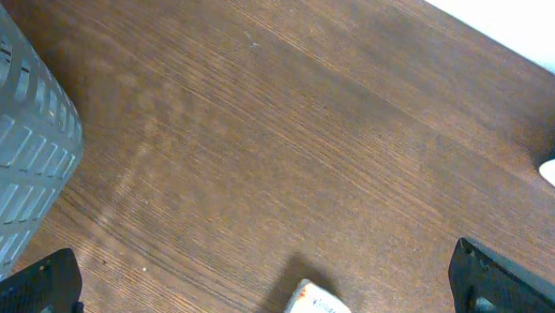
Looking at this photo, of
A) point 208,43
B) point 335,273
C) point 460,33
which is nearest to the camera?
point 335,273

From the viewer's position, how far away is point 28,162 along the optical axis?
220 mm

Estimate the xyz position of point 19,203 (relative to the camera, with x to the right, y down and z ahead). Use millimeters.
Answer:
(-184, 34, 237)

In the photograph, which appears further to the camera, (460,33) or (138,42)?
(460,33)

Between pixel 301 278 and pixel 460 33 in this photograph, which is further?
pixel 460 33

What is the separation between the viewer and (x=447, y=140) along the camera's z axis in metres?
0.40

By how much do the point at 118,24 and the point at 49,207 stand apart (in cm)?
20.1

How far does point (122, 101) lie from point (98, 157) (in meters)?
0.06

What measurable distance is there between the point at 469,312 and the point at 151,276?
0.30 meters

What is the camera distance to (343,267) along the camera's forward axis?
354mm

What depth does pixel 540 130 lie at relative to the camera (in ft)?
1.40

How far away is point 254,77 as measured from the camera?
376mm

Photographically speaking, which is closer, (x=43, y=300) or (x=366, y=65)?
(x=43, y=300)

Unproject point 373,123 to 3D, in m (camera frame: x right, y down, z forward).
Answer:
(0.105, -0.036, 0.390)

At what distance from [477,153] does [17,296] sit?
1.437 ft

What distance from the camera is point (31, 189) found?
9.70 inches

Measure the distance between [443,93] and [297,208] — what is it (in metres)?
0.22

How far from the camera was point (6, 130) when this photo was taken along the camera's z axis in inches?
7.04

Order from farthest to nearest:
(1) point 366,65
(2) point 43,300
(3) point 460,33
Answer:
(3) point 460,33
(1) point 366,65
(2) point 43,300

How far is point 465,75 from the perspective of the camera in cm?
42.2

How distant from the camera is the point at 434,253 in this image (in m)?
0.37

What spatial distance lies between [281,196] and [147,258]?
0.14 metres

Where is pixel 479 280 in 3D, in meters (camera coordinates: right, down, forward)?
(0.045, 0.027, 0.080)
